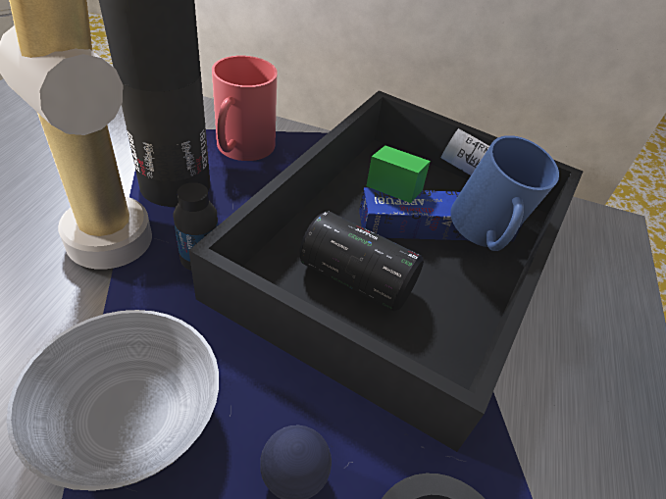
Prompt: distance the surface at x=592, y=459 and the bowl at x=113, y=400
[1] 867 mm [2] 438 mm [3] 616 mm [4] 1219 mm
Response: [2] 438 mm

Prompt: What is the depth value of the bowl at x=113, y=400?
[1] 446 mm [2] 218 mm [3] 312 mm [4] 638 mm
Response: [1] 446 mm

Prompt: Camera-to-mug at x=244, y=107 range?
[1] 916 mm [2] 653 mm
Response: [2] 653 mm

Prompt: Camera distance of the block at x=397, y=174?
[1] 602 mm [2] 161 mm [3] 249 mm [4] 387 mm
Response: [1] 602 mm

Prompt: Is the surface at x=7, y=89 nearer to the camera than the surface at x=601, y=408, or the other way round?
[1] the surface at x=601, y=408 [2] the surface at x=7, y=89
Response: [1] the surface at x=601, y=408

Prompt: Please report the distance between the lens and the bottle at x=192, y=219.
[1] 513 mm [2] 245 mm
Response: [1] 513 mm

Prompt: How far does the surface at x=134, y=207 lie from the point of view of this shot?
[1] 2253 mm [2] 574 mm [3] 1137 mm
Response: [2] 574 mm

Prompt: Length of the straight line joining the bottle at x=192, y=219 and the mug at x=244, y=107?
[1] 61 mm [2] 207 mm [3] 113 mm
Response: [2] 207 mm

